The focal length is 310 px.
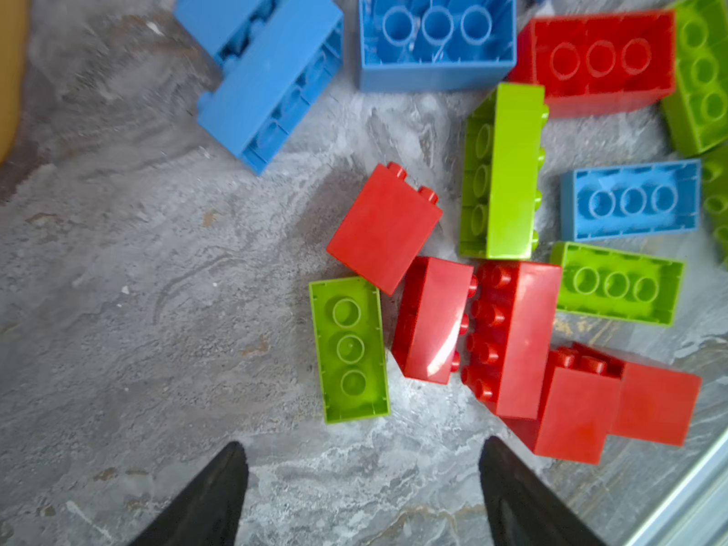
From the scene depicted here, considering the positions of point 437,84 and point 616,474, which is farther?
point 616,474

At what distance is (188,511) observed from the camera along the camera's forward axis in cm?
6.5

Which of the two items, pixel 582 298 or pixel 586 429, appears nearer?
pixel 586 429

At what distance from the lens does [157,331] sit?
0.15m

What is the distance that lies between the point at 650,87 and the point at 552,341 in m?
0.12

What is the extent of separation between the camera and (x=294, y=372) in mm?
155

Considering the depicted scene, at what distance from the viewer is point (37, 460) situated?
14.8cm

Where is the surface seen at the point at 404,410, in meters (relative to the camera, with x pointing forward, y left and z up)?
(0.161, -0.021, -0.069)

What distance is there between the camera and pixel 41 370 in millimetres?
145

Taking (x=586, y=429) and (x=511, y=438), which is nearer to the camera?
(x=586, y=429)

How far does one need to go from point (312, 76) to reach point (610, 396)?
18.5 centimetres

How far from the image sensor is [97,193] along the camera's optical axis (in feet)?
0.46

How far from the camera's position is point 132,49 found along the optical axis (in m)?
0.14

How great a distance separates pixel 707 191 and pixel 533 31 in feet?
0.40

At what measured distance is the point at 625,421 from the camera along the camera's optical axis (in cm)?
13.7

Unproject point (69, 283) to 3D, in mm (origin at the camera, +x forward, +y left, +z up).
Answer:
(143, 139, -5)

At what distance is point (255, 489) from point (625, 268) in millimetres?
218

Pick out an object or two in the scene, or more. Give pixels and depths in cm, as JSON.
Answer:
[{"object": "lime green brick", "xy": [351, 349], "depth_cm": 14.6}]
